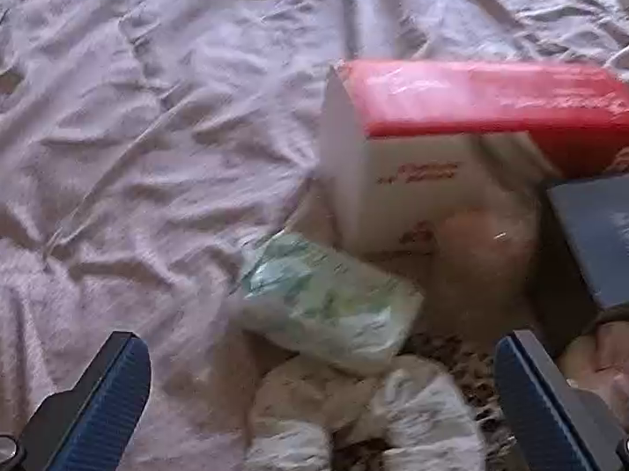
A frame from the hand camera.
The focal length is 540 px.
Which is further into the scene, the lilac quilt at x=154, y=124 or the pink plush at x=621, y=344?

lilac quilt

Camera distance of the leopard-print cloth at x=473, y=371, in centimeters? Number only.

22.8

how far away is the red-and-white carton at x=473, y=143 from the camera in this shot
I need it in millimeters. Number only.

236

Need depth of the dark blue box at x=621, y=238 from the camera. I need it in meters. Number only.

0.231

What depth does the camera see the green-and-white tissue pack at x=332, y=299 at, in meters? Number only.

0.217

